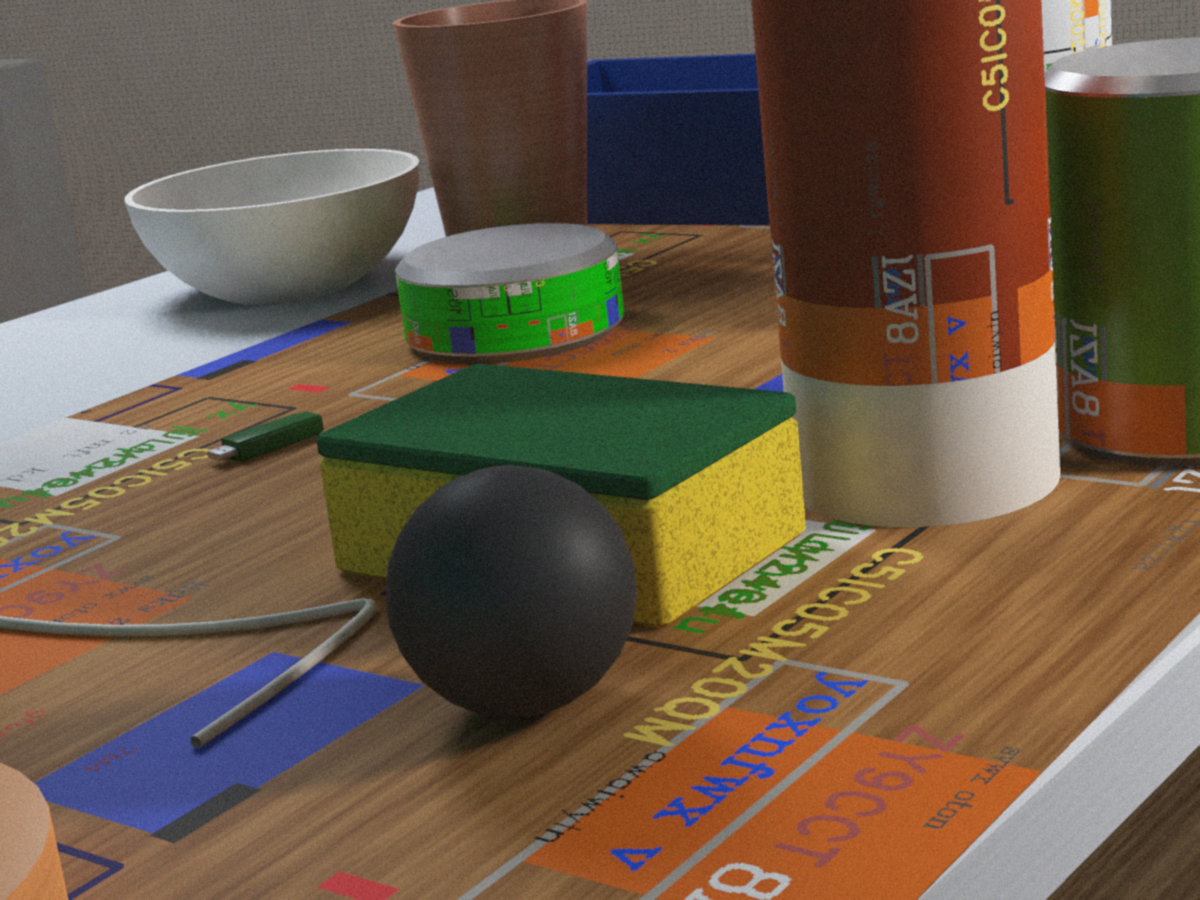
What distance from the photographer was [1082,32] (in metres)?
0.692

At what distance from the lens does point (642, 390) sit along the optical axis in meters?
0.567

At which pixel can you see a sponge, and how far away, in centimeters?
(609, 436), 53.1 centimeters

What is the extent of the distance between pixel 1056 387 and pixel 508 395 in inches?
6.01

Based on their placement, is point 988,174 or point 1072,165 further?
point 1072,165

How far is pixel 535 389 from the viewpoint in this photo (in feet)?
1.900

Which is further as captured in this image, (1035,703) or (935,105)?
(935,105)

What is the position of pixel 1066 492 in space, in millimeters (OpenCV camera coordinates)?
(129, 12, 571)

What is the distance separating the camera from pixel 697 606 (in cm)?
52.2

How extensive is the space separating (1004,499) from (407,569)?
0.186 metres

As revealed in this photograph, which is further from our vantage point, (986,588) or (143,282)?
(143,282)

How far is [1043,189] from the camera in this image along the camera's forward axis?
0.550 m

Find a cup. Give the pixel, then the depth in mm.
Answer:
(501,110), 841 mm

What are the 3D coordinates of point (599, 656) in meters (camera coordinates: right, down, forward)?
(0.000, 0.045, 0.452)

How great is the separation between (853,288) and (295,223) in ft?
1.200

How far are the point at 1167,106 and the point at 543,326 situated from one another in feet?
0.901

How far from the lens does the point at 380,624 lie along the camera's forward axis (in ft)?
1.748

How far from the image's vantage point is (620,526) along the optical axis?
19.88 inches

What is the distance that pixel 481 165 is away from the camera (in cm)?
85.2
